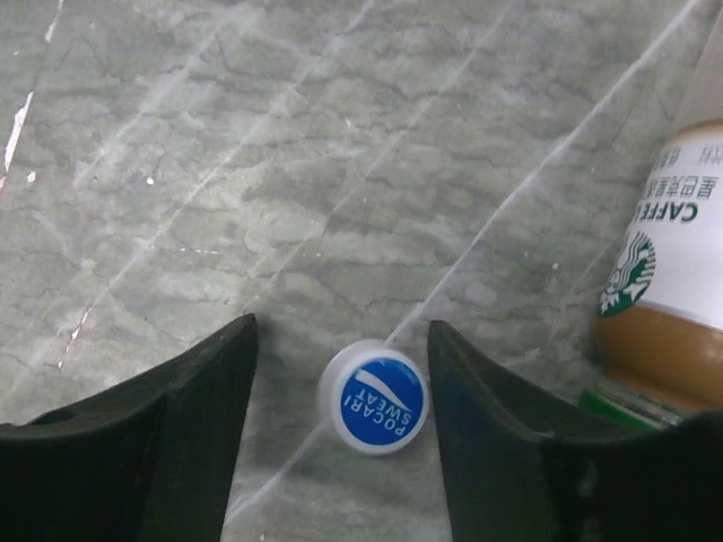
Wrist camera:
Could you check if the spot at <694, 340> is closer to the camera than 30 centimetres? Answer yes or no.
Answer: yes
The spot at <428, 54>: more than 11 centimetres from the lens or not? Answer yes or no.
Answer: yes
The spot at <668, 349> or the spot at <182, 396>: which one is nearer the camera?
Answer: the spot at <182, 396>
How far off is the spot at <403, 504> from whoever took this picture? Roughly is fine.
Answer: 16 centimetres
Guess how far the spot at <334, 495> is from the lens. Roughly is fine.
Answer: 16 centimetres
Give me the direct distance from the spot at <428, 54> to the spot at <182, 396>. Roughly is fine.
Answer: 12 centimetres
Quick sanity check: the spot at <595, 85> more than 30 centimetres out from the camera? Answer yes or no.
Answer: no
How far are the spot at <595, 85> and the spot at <403, 504> from each other? Roughly is fine.
Answer: 15 centimetres
